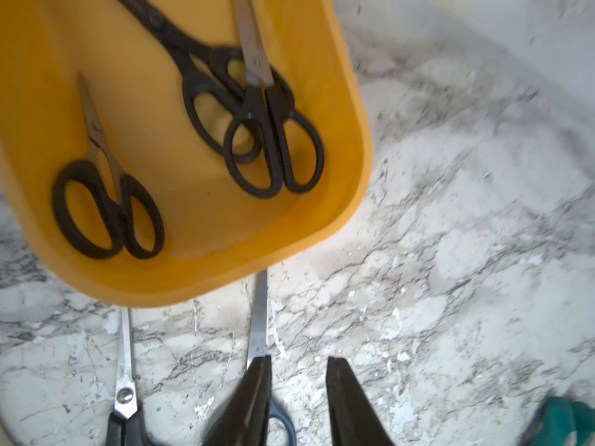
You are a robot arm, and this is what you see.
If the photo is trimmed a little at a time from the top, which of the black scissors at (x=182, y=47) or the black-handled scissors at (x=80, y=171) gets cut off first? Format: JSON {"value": "the black scissors"}
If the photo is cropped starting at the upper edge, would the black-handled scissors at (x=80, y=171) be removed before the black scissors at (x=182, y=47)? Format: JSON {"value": "no"}
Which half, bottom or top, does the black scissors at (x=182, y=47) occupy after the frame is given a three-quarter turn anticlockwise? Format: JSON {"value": "top"}
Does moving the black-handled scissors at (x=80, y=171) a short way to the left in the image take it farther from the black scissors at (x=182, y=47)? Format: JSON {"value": "yes"}
